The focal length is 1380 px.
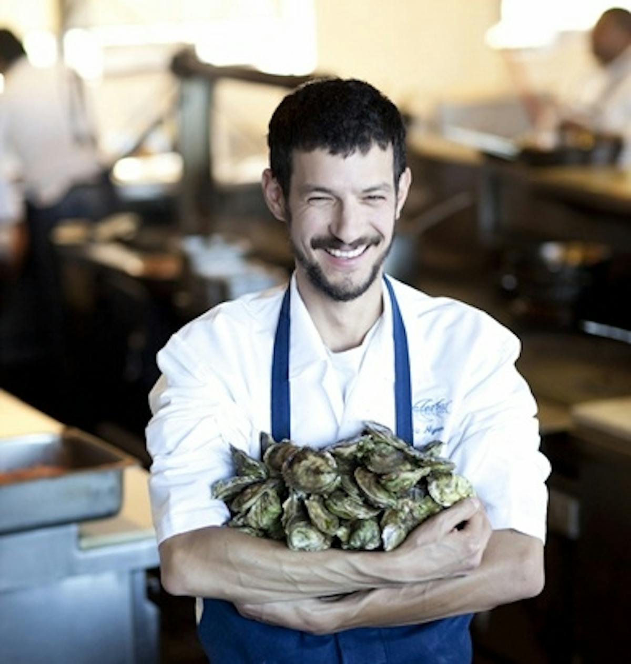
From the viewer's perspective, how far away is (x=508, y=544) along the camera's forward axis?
1.65 m

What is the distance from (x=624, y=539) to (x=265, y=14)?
551cm

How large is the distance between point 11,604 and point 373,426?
112 centimetres

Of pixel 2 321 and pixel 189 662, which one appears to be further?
pixel 2 321

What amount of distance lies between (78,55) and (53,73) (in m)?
1.73

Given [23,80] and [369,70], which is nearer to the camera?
[23,80]

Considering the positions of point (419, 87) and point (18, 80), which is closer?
point (18, 80)

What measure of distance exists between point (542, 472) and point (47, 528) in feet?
3.36

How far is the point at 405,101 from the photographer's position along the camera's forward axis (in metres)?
7.05

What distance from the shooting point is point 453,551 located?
155 cm

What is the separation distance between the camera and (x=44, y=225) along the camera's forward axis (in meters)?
5.83

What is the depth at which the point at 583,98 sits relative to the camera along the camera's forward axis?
285 inches

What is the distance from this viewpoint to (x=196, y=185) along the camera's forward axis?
14.4 feet

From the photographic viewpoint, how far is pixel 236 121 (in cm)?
773

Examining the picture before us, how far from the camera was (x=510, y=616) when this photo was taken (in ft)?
10.6

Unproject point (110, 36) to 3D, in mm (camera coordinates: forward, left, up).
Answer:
(7398, 1098, 1585)

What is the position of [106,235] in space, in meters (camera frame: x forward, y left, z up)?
(4.91, 0.74, 0.34)

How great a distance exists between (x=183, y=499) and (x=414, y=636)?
1.07 feet

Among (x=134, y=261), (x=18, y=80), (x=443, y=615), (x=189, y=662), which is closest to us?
(x=443, y=615)

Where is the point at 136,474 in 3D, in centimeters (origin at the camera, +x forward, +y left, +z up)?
(291, 38, -30)

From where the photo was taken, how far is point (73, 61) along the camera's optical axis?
24.0 feet

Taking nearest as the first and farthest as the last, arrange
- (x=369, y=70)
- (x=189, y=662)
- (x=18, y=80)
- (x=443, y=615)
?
1. (x=443, y=615)
2. (x=189, y=662)
3. (x=18, y=80)
4. (x=369, y=70)

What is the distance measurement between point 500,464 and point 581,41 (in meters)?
6.94
